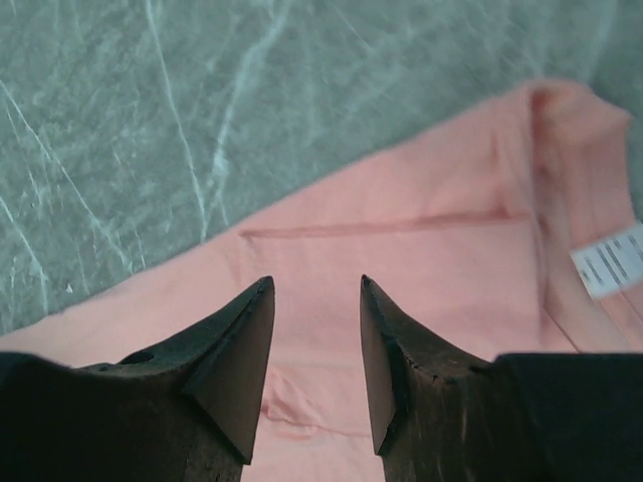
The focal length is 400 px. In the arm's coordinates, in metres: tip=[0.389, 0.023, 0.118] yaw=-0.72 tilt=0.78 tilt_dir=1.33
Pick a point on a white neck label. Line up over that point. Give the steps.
White neck label: at (610, 258)
Spot straight below the gripper: (394, 237)
Error right in the image ≈ 0.111 m
Error up in the image ≈ -0.001 m
Image right, in the arm's axes = (cos(yaw), sin(yaw)) = (cos(-0.72), sin(-0.72)) = (0.752, -0.659)
Image up, in the arm's axes = (-sin(yaw), cos(yaw)) = (0.659, 0.752)
Move = error right × image right + error up × image up = 0.111 × (0.752, -0.659) + (-0.001) × (0.659, 0.752) = (0.083, -0.074) m
Target = tip + move = (0.389, 0.023) + (0.083, -0.074) = (0.472, -0.051) m
Distance to move = √(0.083² + (-0.074)²) = 0.111 m
Lined up before the move (within 0.02 m)? 0.111 ≥ 0.02, so no
